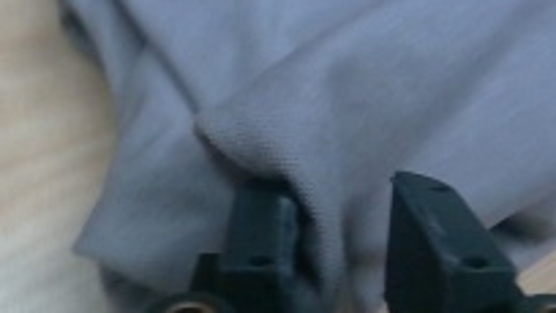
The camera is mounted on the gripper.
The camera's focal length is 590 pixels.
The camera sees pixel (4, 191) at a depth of 0.15 metres.
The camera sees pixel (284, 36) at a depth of 0.13 metres.
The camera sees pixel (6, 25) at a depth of 0.18 metres.
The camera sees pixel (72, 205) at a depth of 0.15 metres.
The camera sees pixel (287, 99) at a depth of 0.10 metres.
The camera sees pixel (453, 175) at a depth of 0.12 metres.
